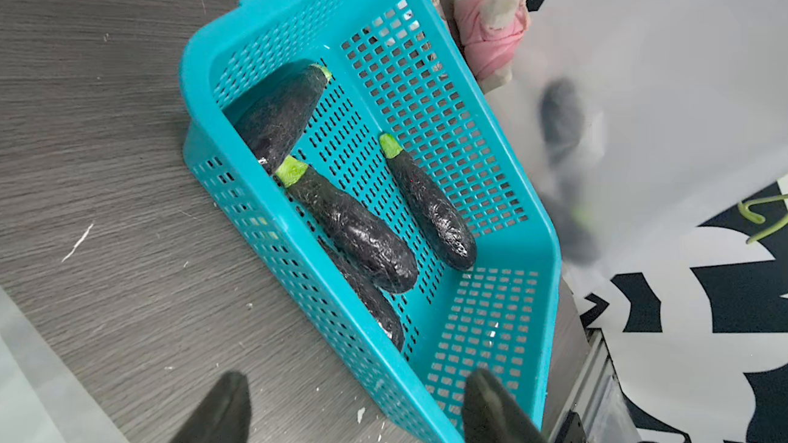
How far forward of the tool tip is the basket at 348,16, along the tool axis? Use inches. ~13.0 inches
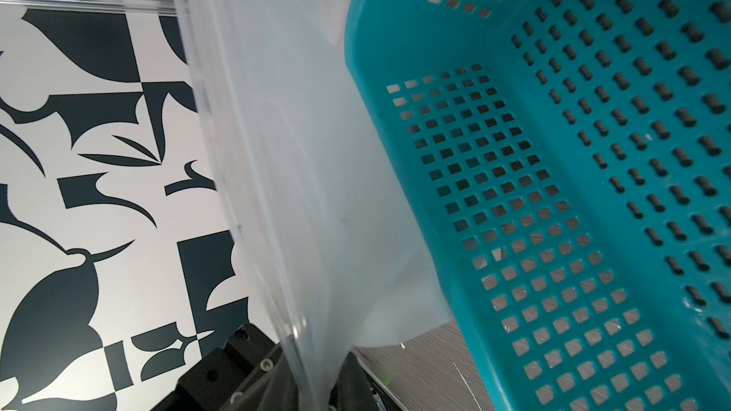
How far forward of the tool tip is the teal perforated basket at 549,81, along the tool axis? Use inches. ~5.3 inches
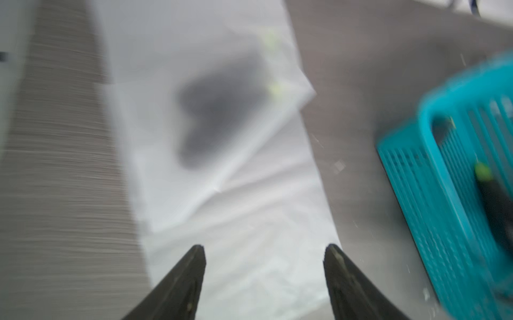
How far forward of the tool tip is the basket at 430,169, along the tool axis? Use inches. ~4.6 inches
